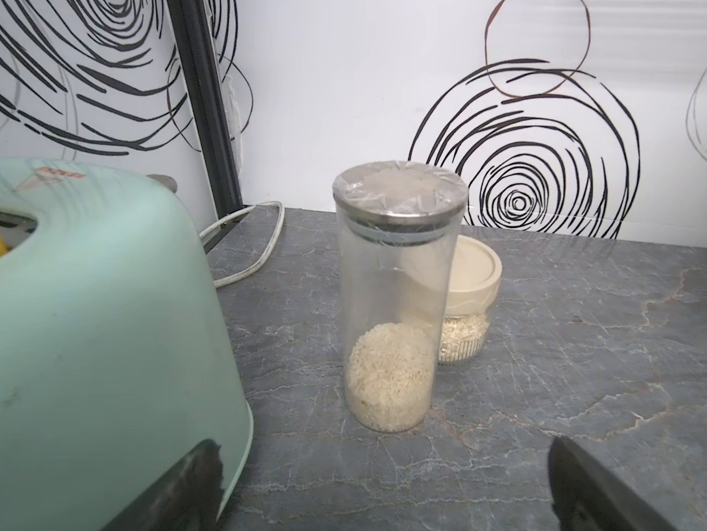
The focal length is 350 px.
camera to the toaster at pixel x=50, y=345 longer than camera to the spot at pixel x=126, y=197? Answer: No
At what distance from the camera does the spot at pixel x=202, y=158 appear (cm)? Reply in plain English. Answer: The camera is separated from the spot at pixel x=202, y=158 by 50.9 cm.
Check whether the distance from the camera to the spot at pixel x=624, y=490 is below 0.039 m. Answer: No
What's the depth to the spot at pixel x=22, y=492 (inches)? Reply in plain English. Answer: In camera coordinates, the spot at pixel x=22, y=492 has a depth of 4.0 in.
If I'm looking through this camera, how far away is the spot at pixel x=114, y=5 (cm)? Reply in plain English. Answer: Relative to the camera, the spot at pixel x=114, y=5 sits at a depth of 35.9 cm.
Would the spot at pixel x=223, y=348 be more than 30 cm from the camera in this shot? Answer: No
